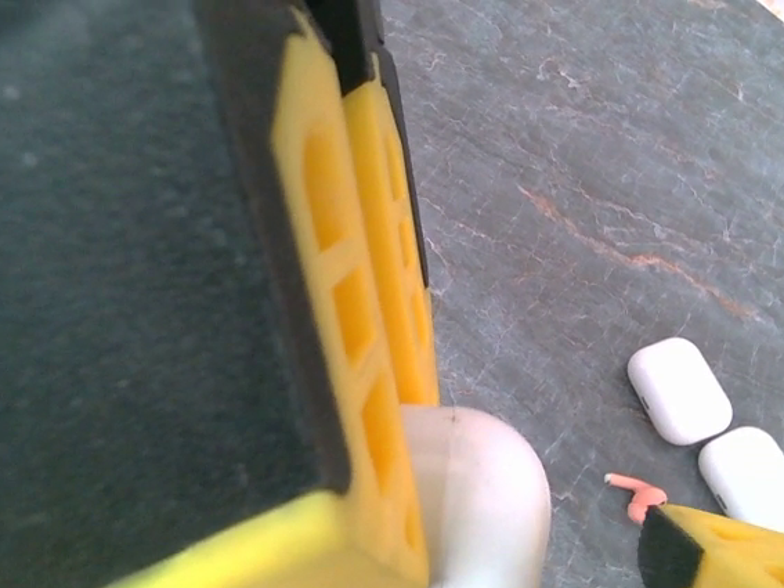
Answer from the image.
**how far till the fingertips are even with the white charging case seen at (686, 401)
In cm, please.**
18.2 centimeters

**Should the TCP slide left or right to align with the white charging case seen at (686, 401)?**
right

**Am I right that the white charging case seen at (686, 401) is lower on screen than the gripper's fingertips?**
no

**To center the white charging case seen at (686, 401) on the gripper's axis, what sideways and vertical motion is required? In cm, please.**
14.3 centimeters right; 9.5 centimeters down

